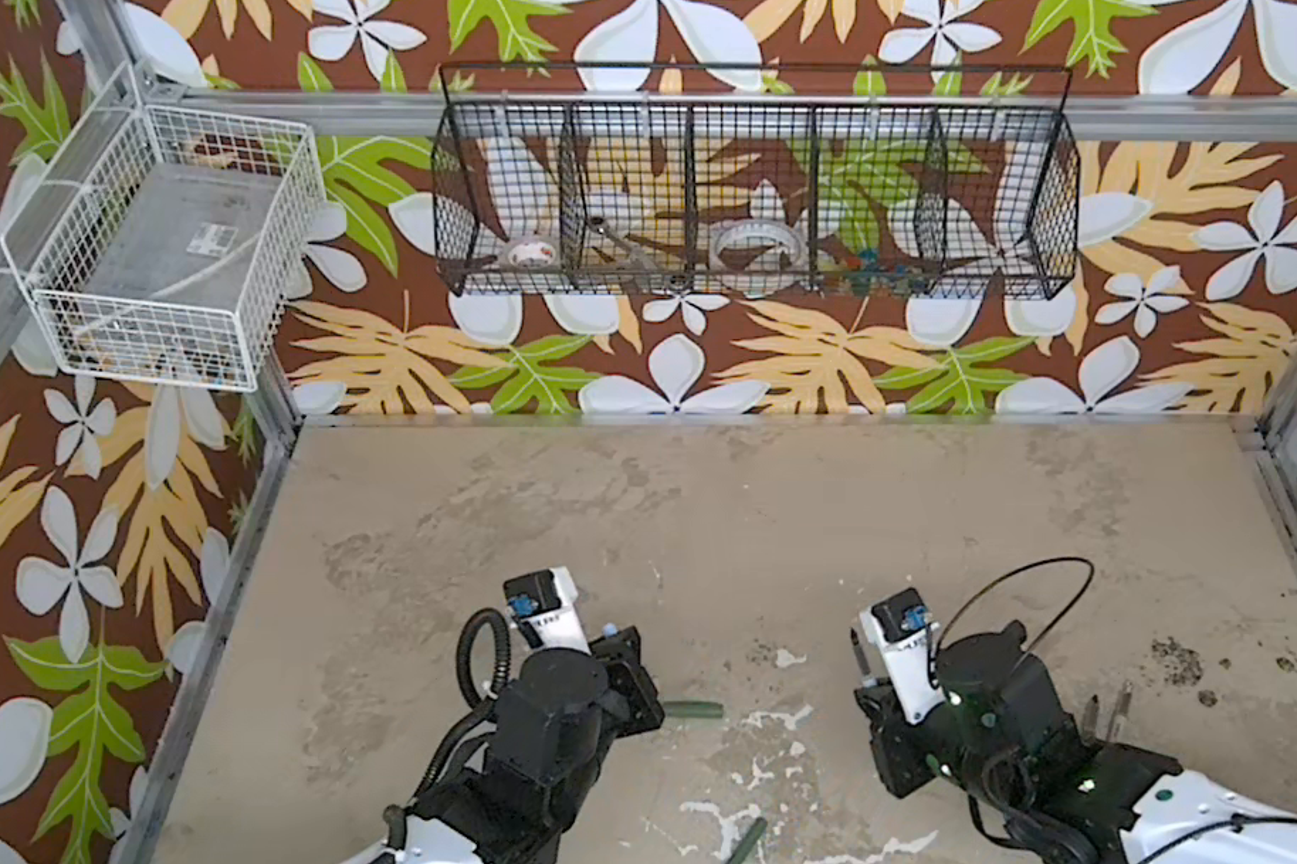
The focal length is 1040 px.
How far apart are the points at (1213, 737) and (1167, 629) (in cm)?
12.2
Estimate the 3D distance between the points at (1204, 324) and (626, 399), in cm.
66.4
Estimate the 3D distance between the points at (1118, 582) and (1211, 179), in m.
0.41
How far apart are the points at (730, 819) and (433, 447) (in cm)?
57.5
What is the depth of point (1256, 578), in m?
1.10
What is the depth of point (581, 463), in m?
1.19
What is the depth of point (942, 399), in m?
1.25
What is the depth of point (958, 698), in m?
0.66
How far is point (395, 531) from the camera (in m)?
1.13
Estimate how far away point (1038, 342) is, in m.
1.18
